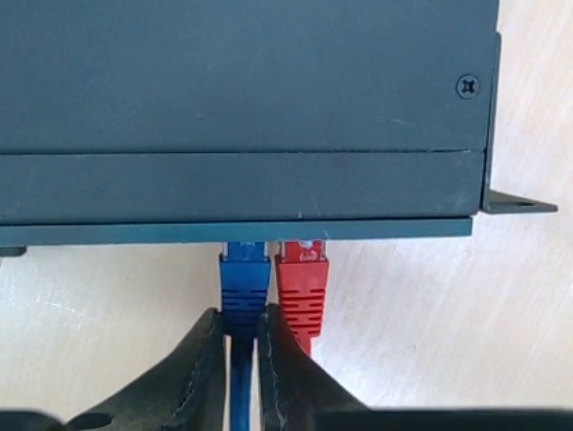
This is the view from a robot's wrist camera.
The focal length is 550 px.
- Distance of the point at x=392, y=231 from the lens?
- 142 mm
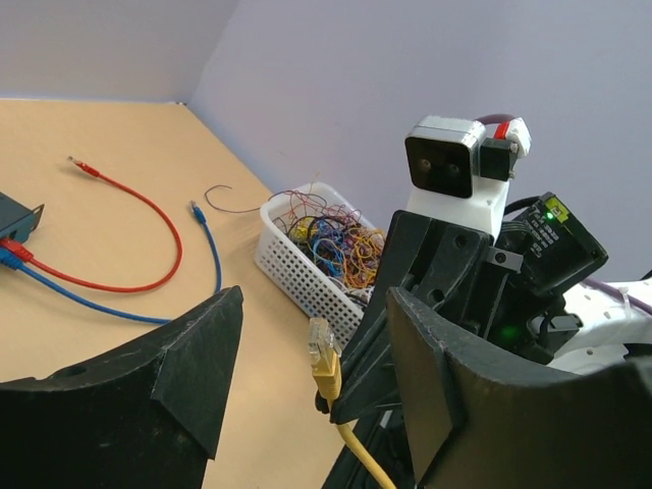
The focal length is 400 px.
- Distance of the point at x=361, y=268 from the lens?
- 689 mm
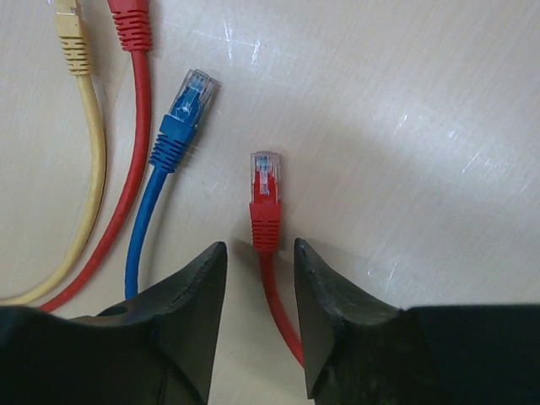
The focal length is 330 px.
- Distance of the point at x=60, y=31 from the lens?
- 131 mm
